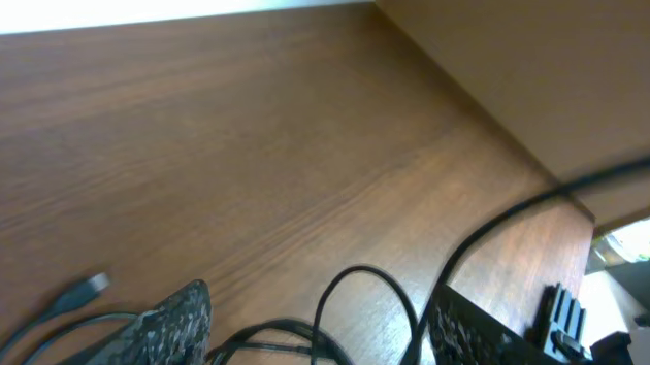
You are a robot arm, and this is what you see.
The 3D distance between the spot at pixel (615, 99) and the spot at pixel (252, 142) comes to 0.751 m.
The spot at pixel (602, 86) lies at roughly 0.695 m from the camera.
In the comparison between the spot at pixel (273, 55) and the spot at pixel (252, 142), the closer to the camera is the spot at pixel (252, 142).
The segment joining the spot at pixel (273, 55) and the spot at pixel (463, 181) has a length of 0.428 m.
Looking through the camera, the spot at pixel (615, 99) is about 0.689 m away.
When the spot at pixel (635, 58) and the spot at pixel (376, 309) are compared by camera distance, the farther is the spot at pixel (635, 58).
The spot at pixel (463, 181) is at a depth of 0.642 m.
